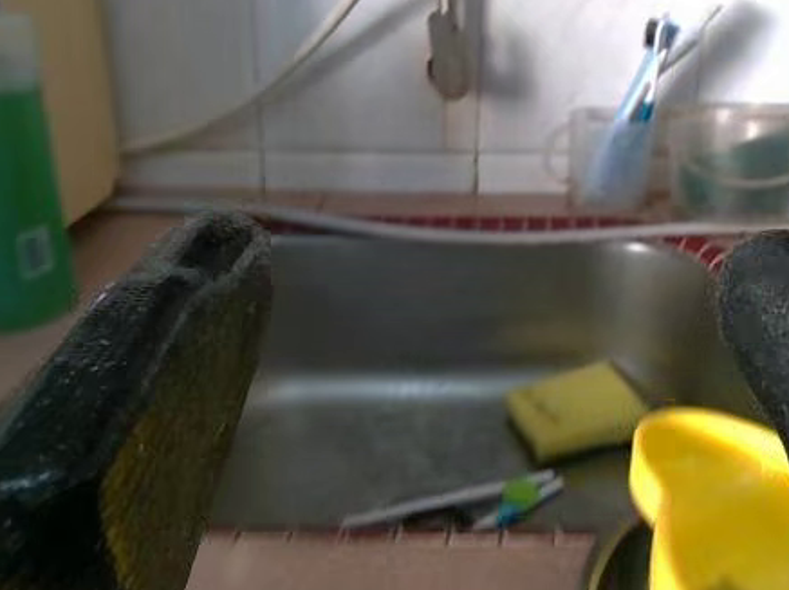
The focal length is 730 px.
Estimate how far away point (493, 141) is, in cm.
64.8
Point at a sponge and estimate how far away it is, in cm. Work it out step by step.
Position in the image: (582, 410)
Edges: (521, 433), (636, 394)
Apparent span = √((636 − 521)² + (433 − 394)²) = 121 px
Actual span ≈ 9.8 cm
Distance from the camera = focal length × actual span / apparent span = 730 × 9.8 / 121 = 59.1 cm
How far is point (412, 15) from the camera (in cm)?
61.2
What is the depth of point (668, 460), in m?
0.229
